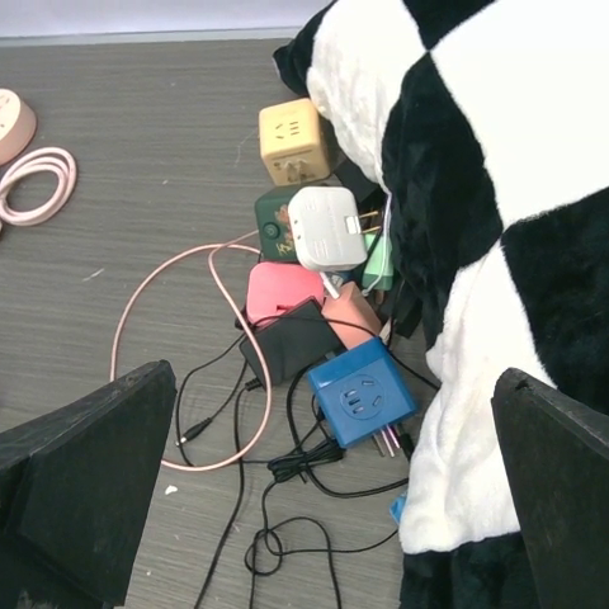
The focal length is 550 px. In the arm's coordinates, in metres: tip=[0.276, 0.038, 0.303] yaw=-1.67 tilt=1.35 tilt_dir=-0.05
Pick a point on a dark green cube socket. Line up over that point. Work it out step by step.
Dark green cube socket: at (270, 211)
Going straight down, the gripper lands at: (409, 500)
Gap right in the picture ≈ -0.100 m
Gap up in the picture ≈ 0.229 m
Picture right, in the arm's axes = (cos(yaw), sin(yaw)) = (cos(-1.67), sin(-1.67)) = (-0.099, -0.995)
Picture up, in the arm's axes = (-sin(yaw), cos(yaw)) = (0.995, -0.099)
Move = gap right × picture right + gap up × picture up = -0.100 × (-0.099, -0.995) + 0.229 × (0.995, -0.099) = (0.238, 0.077) m
Goal = tip + move = (0.276, 0.038) + (0.238, 0.077) = (0.514, 0.115) m
Distance to move = √(0.238² + 0.077²) = 0.250 m
Lined up to begin with (within 0.02 m)? 0.250 ≥ 0.02, so no
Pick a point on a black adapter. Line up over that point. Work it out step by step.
Black adapter: at (291, 343)
Going straight down, the gripper lands at: (409, 500)
Gap right in the picture ≈ -0.087 m
Gap up in the picture ≈ 0.123 m
Picture right, in the arm's axes = (cos(yaw), sin(yaw)) = (cos(-1.67), sin(-1.67)) = (-0.099, -0.995)
Picture up, in the arm's axes = (-sin(yaw), cos(yaw)) = (0.995, -0.099)
Move = gap right × picture right + gap up × picture up = -0.087 × (-0.099, -0.995) + 0.123 × (0.995, -0.099) = (0.131, 0.074) m
Goal = tip + move = (0.276, 0.038) + (0.131, 0.074) = (0.407, 0.112) m
Distance to move = √(0.131² + 0.074²) = 0.150 m
Lined up to begin with (within 0.02 m)? 0.150 ≥ 0.02, so no
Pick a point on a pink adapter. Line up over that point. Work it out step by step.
Pink adapter: at (283, 289)
Going straight down, the gripper lands at: (409, 500)
Gap right in the picture ≈ -0.099 m
Gap up in the picture ≈ 0.179 m
Picture right, in the arm's axes = (cos(yaw), sin(yaw)) = (cos(-1.67), sin(-1.67)) = (-0.099, -0.995)
Picture up, in the arm's axes = (-sin(yaw), cos(yaw)) = (0.995, -0.099)
Move = gap right × picture right + gap up × picture up = -0.099 × (-0.099, -0.995) + 0.179 × (0.995, -0.099) = (0.188, 0.081) m
Goal = tip + move = (0.276, 0.038) + (0.188, 0.081) = (0.464, 0.119) m
Distance to move = √(0.188² + 0.081²) = 0.205 m
Lined up to begin with (within 0.02 m)? 0.205 ≥ 0.02, so no
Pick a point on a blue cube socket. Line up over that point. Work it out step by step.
Blue cube socket: at (360, 391)
Going straight down, the gripper lands at: (409, 500)
Gap right in the picture ≈ -0.029 m
Gap up in the picture ≈ 0.073 m
Picture right, in the arm's axes = (cos(yaw), sin(yaw)) = (cos(-1.67), sin(-1.67)) = (-0.099, -0.995)
Picture up, in the arm's axes = (-sin(yaw), cos(yaw)) = (0.995, -0.099)
Move = gap right × picture right + gap up × picture up = -0.029 × (-0.099, -0.995) + 0.073 × (0.995, -0.099) = (0.076, 0.022) m
Goal = tip + move = (0.276, 0.038) + (0.076, 0.022) = (0.352, 0.060) m
Distance to move = √(0.076² + 0.022²) = 0.079 m
Lined up to begin with (within 0.02 m)? 0.079 ≥ 0.02, so no
